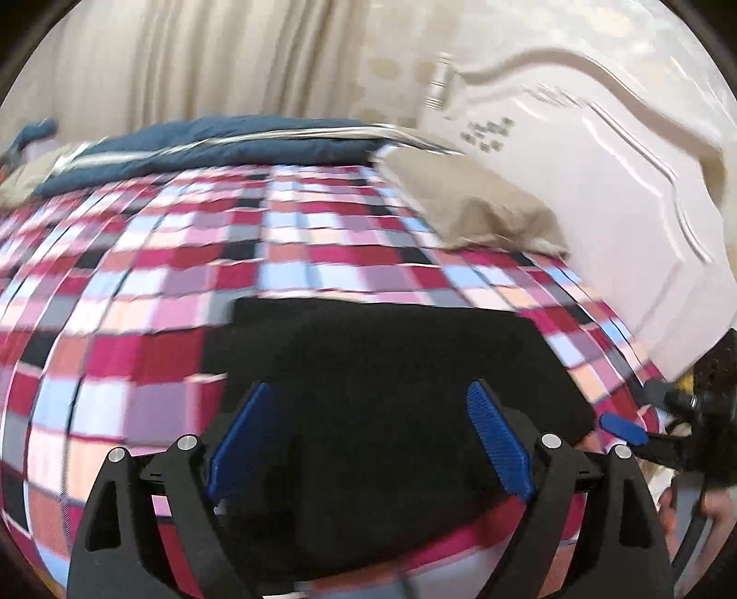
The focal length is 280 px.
Q: How far is point (577, 277) from me, looking through this camera, in cm?
A: Roughly 56.1 cm from the viewpoint.
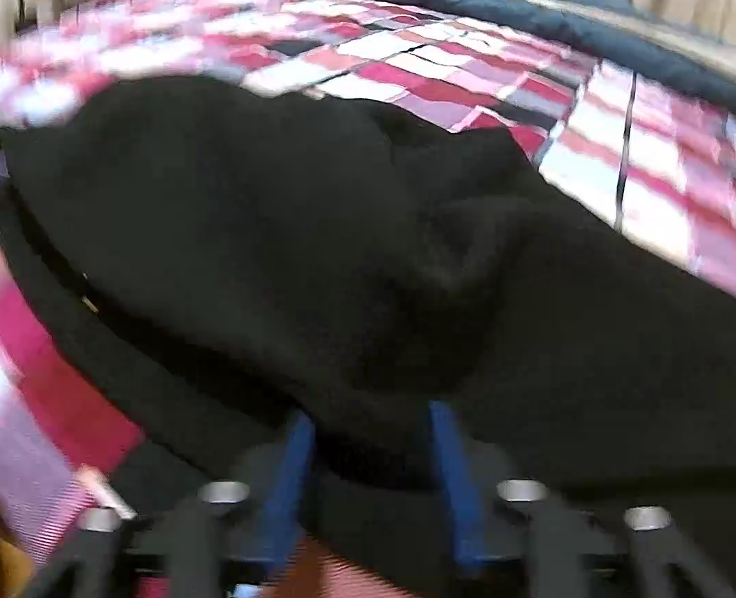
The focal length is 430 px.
Q: How far is point (376, 211) from me, looking through this camera, in cm?
A: Roughly 14.3 cm from the viewpoint.
